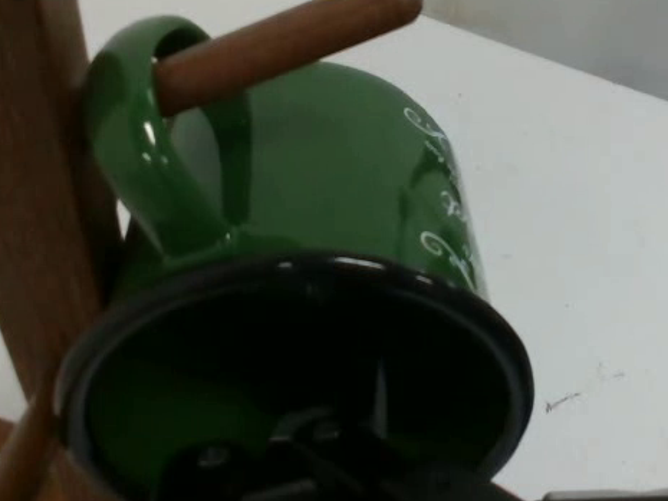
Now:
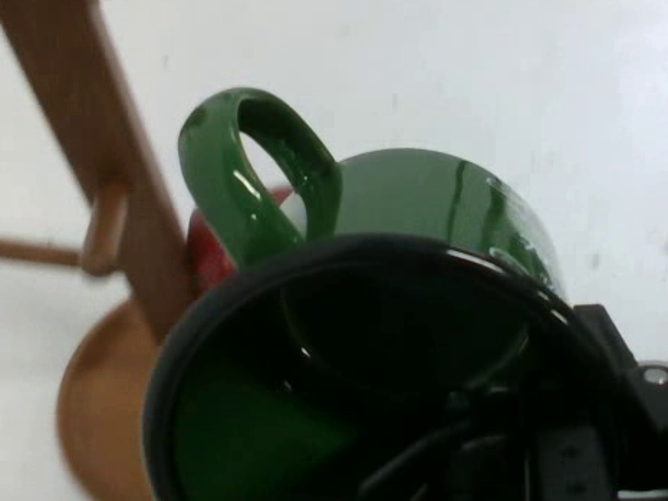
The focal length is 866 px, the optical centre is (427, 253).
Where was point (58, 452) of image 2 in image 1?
out of view
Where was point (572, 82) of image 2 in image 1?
[658, 290]
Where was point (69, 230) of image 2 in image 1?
hidden
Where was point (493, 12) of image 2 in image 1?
[583, 189]
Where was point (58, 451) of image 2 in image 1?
out of view
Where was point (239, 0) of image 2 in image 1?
hidden
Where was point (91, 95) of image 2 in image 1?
[53, 270]
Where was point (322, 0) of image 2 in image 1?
hidden
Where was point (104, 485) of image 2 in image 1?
out of view
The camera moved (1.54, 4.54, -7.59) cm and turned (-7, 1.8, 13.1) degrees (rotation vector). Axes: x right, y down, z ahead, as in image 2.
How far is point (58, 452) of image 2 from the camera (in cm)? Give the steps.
Match in image 1: out of view, so can't triangulate
Depth by eye ≈ 41.8 cm
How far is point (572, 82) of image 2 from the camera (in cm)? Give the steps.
Match in image 1: (658, 290)
Lens distortion: small
With the camera's turn undone = (658, 290) rotated by (7, -1.8, -13.1) degrees = (621, 135)
Disparity in y = 135 - 82 = 53 px
Pixels from centre = 135 - 253 = -118 px
Depth = (focal length × move down - pixels from centre × move ahead) / disparity = (866 × 4.54 - (-118) × (-7.59)) / 53 = (3931.64 - 895.62) / 53 = 3036.02 / 53 = 57.3 cm
